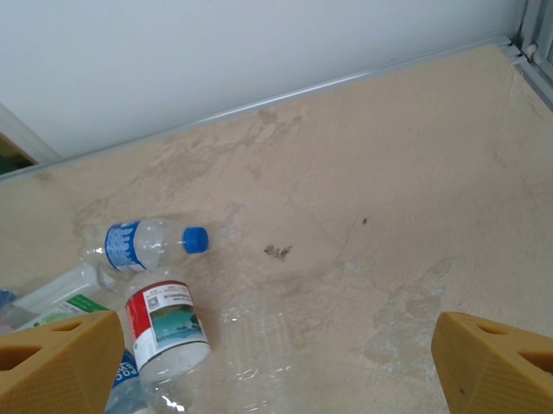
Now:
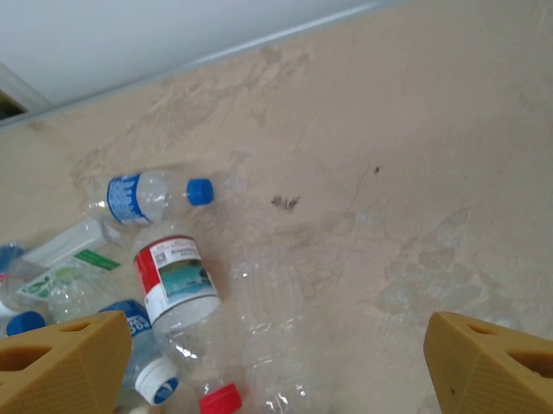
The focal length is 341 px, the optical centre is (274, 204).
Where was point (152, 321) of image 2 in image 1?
[139, 367]
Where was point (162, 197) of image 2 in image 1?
[159, 244]
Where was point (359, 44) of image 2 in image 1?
[347, 108]
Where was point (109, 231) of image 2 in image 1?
[104, 277]
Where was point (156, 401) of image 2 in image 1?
out of view
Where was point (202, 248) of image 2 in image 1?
[195, 295]
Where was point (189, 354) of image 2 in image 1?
[175, 404]
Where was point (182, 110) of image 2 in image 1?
[183, 164]
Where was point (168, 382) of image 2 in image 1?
out of view
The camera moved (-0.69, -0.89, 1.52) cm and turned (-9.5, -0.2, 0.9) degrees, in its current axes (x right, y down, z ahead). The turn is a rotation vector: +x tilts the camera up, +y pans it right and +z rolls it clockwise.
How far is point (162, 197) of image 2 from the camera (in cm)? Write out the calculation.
In image 1: (159, 244)
Lens distortion: small
Without the rotation = (159, 244) rotated by (9.5, 0.2, -0.9) degrees = (161, 189)
Disparity in y = 189 − 197 = -8 px, too small to triangulate
Depth by eye ≈ 37.6 cm
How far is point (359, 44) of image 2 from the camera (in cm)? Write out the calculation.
In image 1: (347, 108)
Lens distortion: small
Without the rotation = (347, 108) rotated by (9.5, 0.2, -0.9) degrees = (351, 42)
Disparity in x = 351 − 359 = -8 px, too small to triangulate
Depth by eye ≈ 43.8 cm
